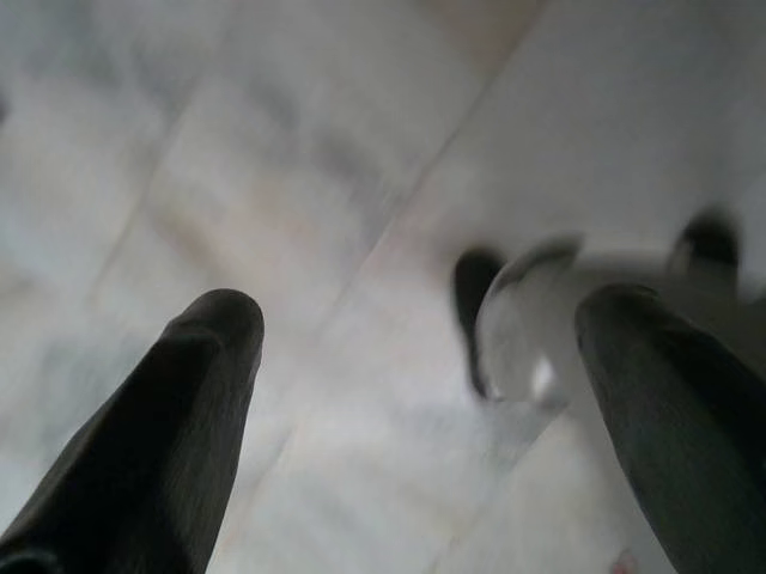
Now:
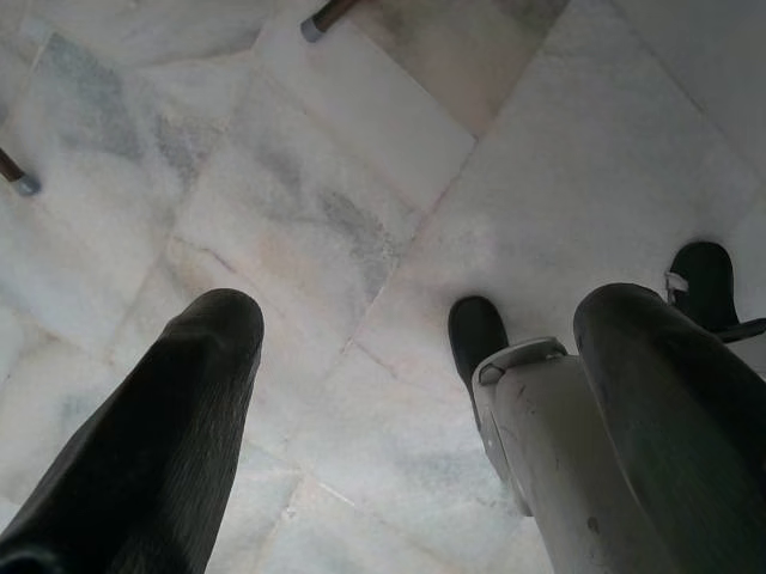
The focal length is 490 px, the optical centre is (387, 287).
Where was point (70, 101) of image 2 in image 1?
[31, 16]
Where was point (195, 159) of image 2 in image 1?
[178, 92]
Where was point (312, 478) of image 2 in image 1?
[307, 427]
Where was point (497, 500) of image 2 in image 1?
[490, 449]
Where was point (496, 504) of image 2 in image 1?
[488, 452]
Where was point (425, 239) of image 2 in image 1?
[428, 187]
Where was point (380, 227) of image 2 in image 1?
[380, 173]
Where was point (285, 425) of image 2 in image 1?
[279, 374]
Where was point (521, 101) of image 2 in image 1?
[536, 39]
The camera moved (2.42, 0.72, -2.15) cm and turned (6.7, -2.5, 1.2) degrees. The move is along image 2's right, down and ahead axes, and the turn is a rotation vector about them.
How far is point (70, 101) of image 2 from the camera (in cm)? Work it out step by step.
Match in image 1: (31, 16)
Lens distortion: small
Without the rotation = (31, 16) rotated by (-6.7, 2.5, -1.2) degrees = (76, 100)
Shift in x = 76 - 70 = 6 px, too small to triangulate
Depth by eye ~ 60.6 cm
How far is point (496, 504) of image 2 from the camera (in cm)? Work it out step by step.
Match in image 1: (488, 452)
Lens distortion: small
Without the rotation = (488, 452) rotated by (-6.7, 2.5, -1.2) degrees = (520, 518)
Shift in x = 520 - 496 = 24 px
Pixels from centre = 520 - 387 = 133 px
Depth = (focal length * move right - pixels from centre * move ahead) / shift = (490 * 2.42 - 133 * (-2.15)) / 24 = (1185.8 - (-285.95)) / 24 = 1471.75 / 24 = 61.3 cm
